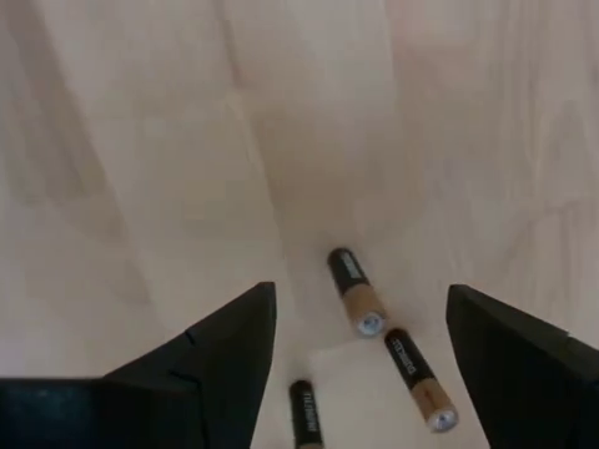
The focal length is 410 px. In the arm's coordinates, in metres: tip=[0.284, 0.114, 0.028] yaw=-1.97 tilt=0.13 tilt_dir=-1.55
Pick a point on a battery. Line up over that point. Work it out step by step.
Battery: pixel (367, 313)
Going straight down, the gripper lands at: (365, 295)
Error right in the image ≈ 0.000 m
Error up in the image ≈ -0.002 m
Image right, in the arm's axes = (cos(yaw), sin(yaw)) = (cos(-1.97), sin(-1.97)) = (-0.389, -0.921)
Image up, in the arm's axes = (-sin(yaw), cos(yaw)) = (0.921, -0.389)
Move = error right × image right + error up × image up = 0.000 × (-0.389, -0.921) + (-0.002) × (0.921, -0.389) = (-0.002, 0.001) m
New position = tip + move = (0.284, 0.114) + (-0.002, 0.001) = (0.282, 0.115) m
Length of the move = √((-0.002)² + 0.001²) = 0.002 m
Lined up to begin with (within 0.02 m)? 0.002 < 0.02, so yes
